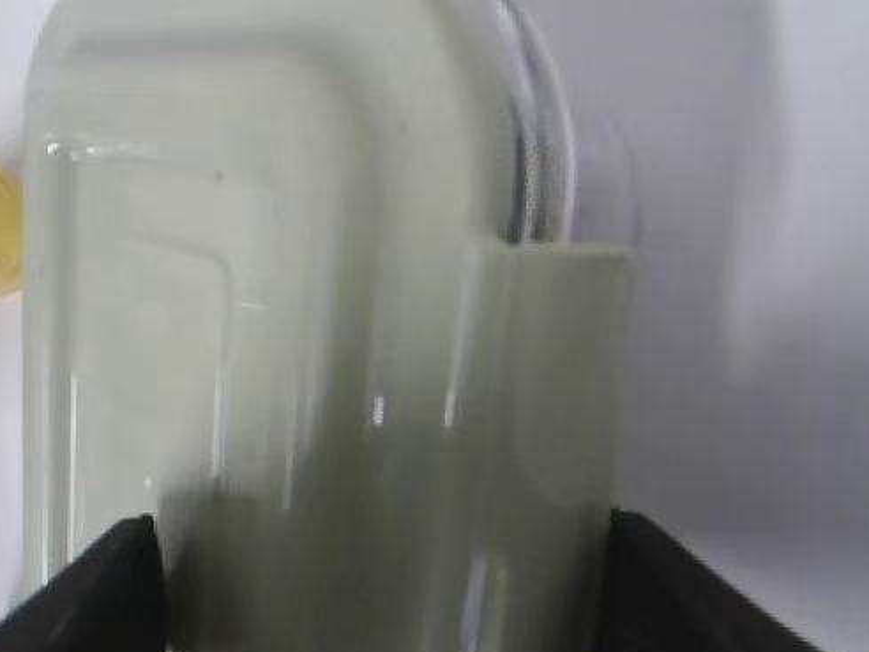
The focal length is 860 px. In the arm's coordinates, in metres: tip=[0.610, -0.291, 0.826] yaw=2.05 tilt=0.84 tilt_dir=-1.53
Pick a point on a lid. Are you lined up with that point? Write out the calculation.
Lid: at (332, 354)
Spot straight below the gripper: (379, 573)
Gap right in the picture ≈ 0.009 m, ignoring height (the point only appears left of the landing spot because of the viewpoint)
Gap up in the picture ≈ 0.032 m
Picture right, in the arm's axes = (cos(yaw), sin(yaw)) = (cos(2.05), sin(2.05)) = (-0.461, 0.887)
Picture up, in the arm's axes = (-sin(yaw), cos(yaw)) = (-0.887, -0.461)
Move = gap right * picture right + gap up * picture up = 0.009 * (-0.461, 0.887) + 0.032 * (-0.887, -0.461) = (-0.033, -0.007) m
Target = tip + move = (0.610, -0.291) + (-0.033, -0.007) = (0.577, -0.298) m
Length of the move = sqrt((-0.033)^2 + (-0.007)^2) = 0.034 m
Lined up (within 0.02 m)? 0.034 >= 0.02, so no
